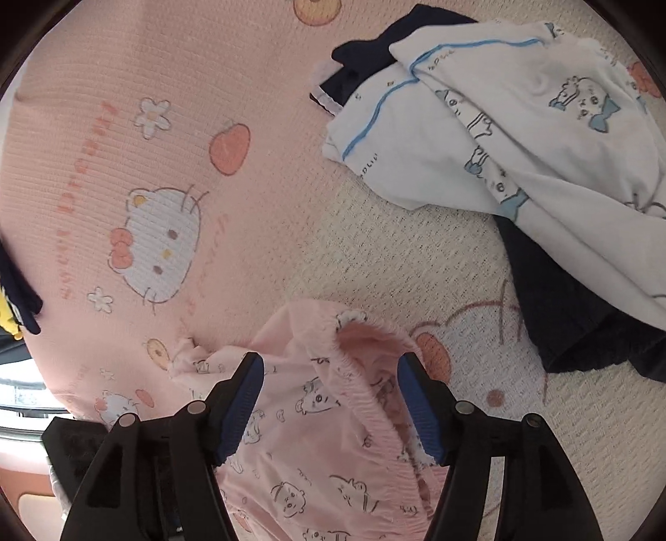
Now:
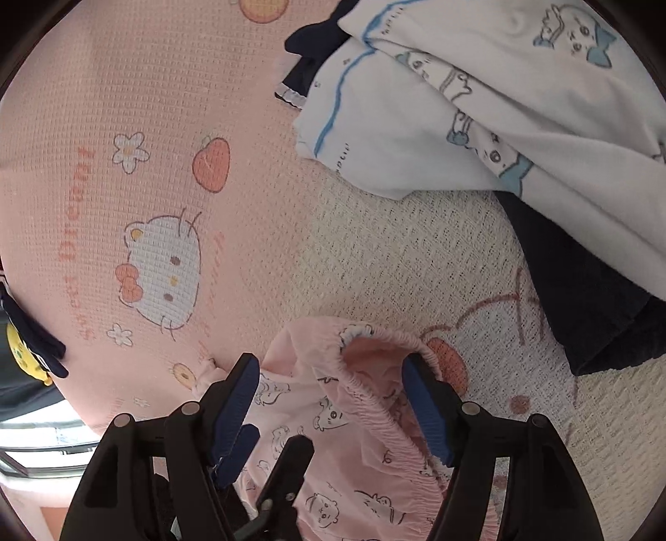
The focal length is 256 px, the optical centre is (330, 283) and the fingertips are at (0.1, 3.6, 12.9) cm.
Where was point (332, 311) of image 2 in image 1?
[332, 300]
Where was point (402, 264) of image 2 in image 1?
[405, 264]
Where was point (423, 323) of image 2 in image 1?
[416, 318]
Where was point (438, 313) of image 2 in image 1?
[431, 311]
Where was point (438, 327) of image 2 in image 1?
[429, 323]
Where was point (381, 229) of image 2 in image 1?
[390, 233]
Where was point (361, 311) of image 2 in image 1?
[360, 302]
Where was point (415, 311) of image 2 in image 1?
[410, 307]
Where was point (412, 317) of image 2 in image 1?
[407, 312]
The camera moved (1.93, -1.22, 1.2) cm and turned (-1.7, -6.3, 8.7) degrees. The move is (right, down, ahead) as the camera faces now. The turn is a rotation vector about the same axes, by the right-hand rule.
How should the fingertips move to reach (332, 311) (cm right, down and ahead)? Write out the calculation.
In image 1: (332, 300)
Lens distortion: small
Corrected for the turn = (332, 300) rotated by (1.7, 6.3, -8.7) degrees = (362, 290)
Shift in x = 362 - 332 = 30 px
Pixels from centre = 362 - 330 = 32 px
Depth = (focal length * move right - pixels from centre * move ahead) / shift = (256 * 1.93 - 32 * 1.2) / 30 = (494.08 - 38.4) / 30 = 455.68 / 30 = 15.2 cm
Right of the camera = (x - centre x) * depth / focal length = (332 - 330) * 15.2 / 256 = 0.1 cm
Down from the camera = (y - centre y) * depth / focal length = (311 - 283) * 15.2 / 256 = 1.7 cm
Offset = (right, down, depth) - fingertips = (0.1, 1.7, 15.2) - (0.1, 3.6, 12.9) = (0.0, -1.9, 2.3) cm
Between the fingers? no
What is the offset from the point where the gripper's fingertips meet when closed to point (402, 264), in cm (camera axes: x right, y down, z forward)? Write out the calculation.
In image 1: (405, 264)
Lens distortion: small
Corrected for the turn = (405, 264) rotated by (1.7, 6.3, -8.7) degrees = (432, 242)
Shift in x = 432 - 402 = 30 px
Pixels from centre = 432 - 330 = 102 px
Depth = (focal length * move right - pixels from centre * move ahead) / shift = (256 * 1.93 - 102 * 1.2) / 30 = (494.08 - 122.4) / 30 = 371.68 / 30 = 12.4 cm
Right of the camera = (x - centre x) * depth / focal length = (402 - 330) * 12.4 / 256 = 3.5 cm
Down from the camera = (y - centre y) * depth / focal length = (264 - 283) * 12.4 / 256 = -0.9 cm
Offset = (right, down, depth) - fingertips = (3.5, -0.9, 12.4) - (0.1, 3.6, 12.9) = (3.4, -4.5, -0.5) cm
Between the fingers? no
